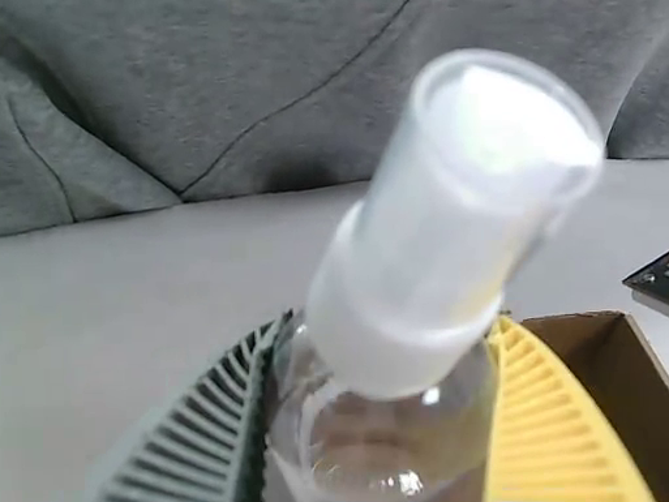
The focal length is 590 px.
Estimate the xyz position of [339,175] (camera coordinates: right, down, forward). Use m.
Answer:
(0.003, -0.049, 0.378)

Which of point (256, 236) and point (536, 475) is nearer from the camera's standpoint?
point (536, 475)

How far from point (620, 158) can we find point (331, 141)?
217mm

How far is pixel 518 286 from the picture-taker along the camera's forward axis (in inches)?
13.91

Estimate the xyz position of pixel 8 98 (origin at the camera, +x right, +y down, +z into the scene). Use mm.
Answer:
(-156, -73, 290)

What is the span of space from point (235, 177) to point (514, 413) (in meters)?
0.301

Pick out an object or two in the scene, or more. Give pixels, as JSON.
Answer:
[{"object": "clear bottle", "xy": [382, 450]}]

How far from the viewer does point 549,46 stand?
0.288 metres

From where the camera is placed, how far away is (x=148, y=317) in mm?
355

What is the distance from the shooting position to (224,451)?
91mm

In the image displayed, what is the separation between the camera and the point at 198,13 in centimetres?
25.7

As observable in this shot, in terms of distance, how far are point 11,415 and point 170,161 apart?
16.0 centimetres

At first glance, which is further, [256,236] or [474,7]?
[256,236]

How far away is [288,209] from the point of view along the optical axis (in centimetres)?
41.4

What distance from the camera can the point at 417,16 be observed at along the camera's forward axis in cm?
26.4

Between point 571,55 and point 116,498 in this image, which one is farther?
point 571,55

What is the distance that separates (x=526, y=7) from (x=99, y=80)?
206 millimetres

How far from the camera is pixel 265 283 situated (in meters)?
0.367
